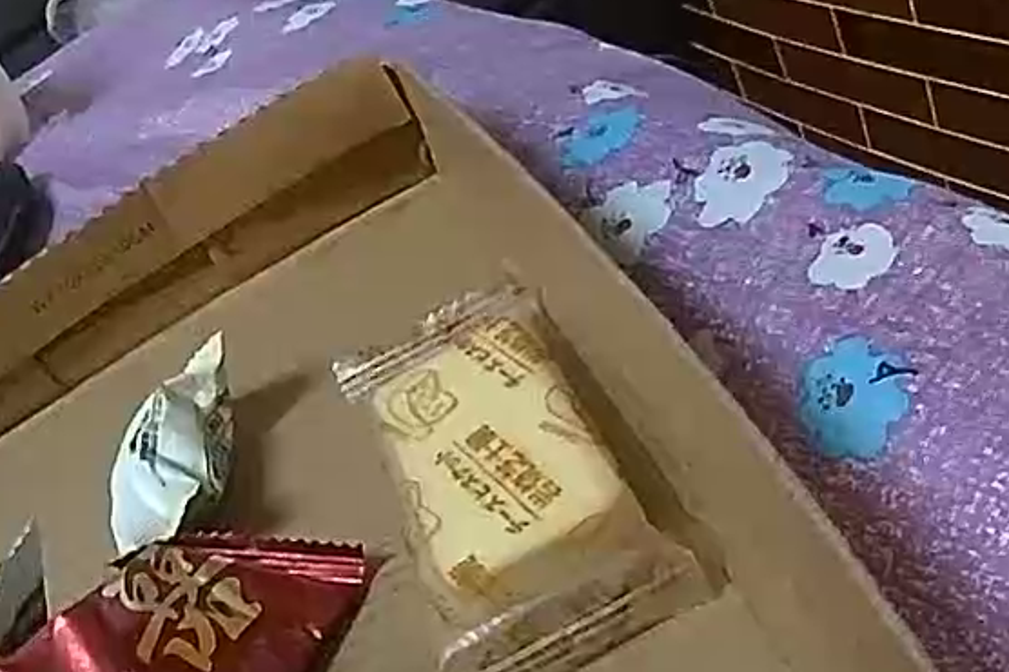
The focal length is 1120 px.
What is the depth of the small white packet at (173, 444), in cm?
24.3
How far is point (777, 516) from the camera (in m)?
0.139
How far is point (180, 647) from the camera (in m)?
0.180
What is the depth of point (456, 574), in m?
0.183
